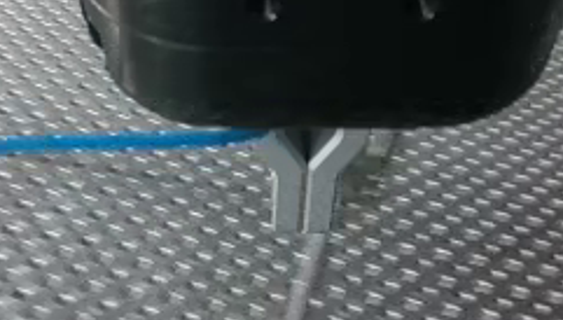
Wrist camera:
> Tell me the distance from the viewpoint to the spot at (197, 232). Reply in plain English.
Maybe 385 millimetres.
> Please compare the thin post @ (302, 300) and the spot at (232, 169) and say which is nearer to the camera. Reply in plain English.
I'd say the thin post @ (302, 300).
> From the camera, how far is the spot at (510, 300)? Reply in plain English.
The camera is 385 millimetres from the spot at (510, 300).
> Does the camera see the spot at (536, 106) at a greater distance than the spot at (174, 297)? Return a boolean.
True
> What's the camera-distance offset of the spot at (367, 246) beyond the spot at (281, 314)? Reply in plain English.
Close to 54 millimetres.
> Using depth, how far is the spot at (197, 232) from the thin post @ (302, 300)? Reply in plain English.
Close to 94 millimetres.
